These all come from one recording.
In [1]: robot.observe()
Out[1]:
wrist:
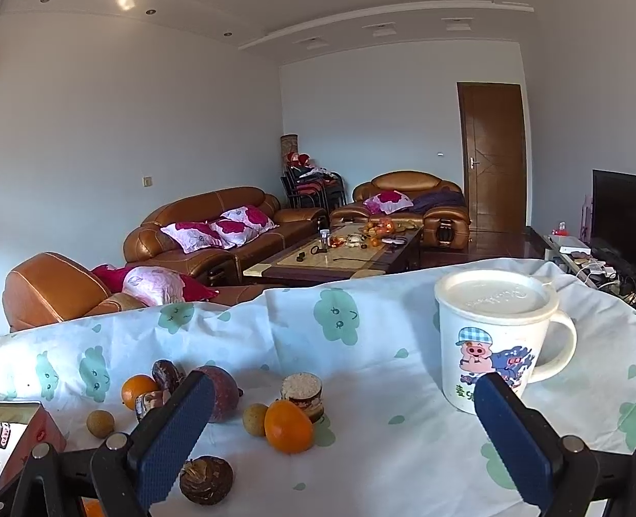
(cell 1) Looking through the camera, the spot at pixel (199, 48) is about 290 cm away.
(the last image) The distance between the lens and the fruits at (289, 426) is 19 cm.
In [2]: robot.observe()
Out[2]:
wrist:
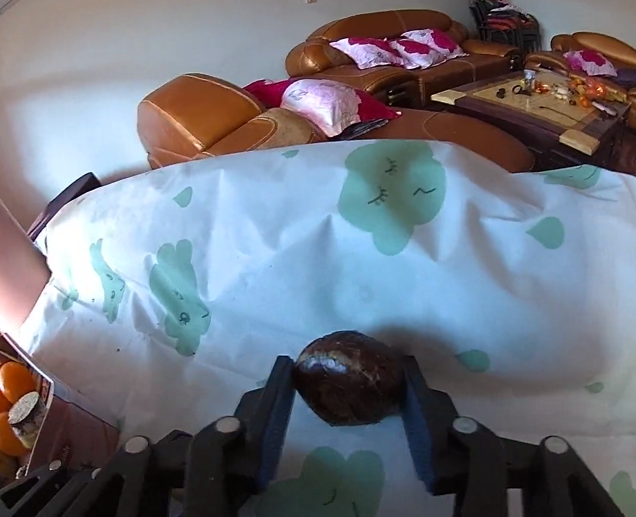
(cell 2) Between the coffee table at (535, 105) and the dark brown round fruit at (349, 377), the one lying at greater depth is the coffee table.
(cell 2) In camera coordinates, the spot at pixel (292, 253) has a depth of 12 cm.
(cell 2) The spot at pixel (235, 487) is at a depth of 6 cm.
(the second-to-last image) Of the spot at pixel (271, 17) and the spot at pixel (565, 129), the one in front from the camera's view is the spot at pixel (565, 129).
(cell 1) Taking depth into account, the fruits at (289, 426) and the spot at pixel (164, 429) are 15 cm apart.
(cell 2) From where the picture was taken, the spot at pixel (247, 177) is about 14 cm away.
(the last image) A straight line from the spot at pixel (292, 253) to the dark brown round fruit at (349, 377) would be 5 cm long.
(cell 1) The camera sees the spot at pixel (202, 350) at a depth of 29 cm.
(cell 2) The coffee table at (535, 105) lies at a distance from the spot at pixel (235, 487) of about 155 cm.
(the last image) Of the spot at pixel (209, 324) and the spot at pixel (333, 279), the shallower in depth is the spot at pixel (333, 279).
